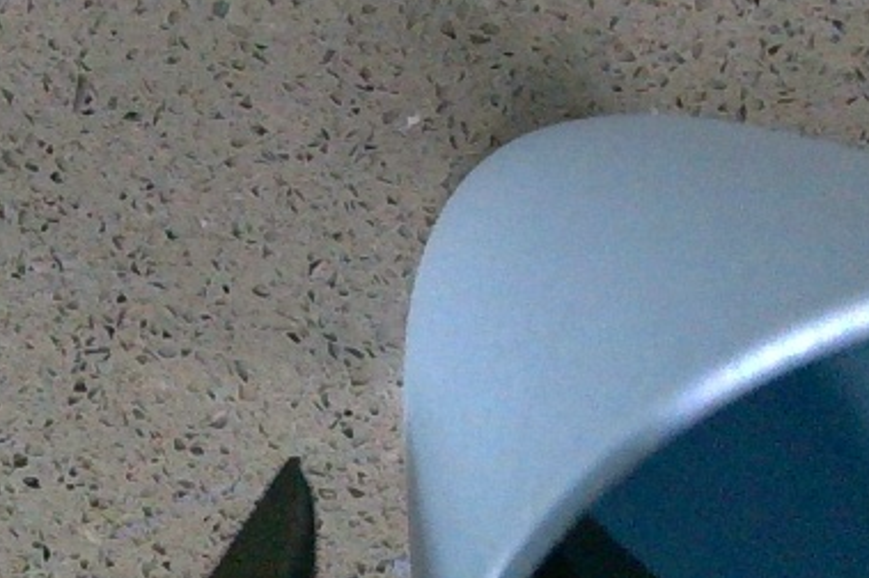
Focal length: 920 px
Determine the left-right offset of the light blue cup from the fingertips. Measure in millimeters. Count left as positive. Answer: -23
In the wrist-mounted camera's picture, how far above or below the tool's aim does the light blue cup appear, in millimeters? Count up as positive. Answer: +33
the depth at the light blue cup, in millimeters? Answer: 67
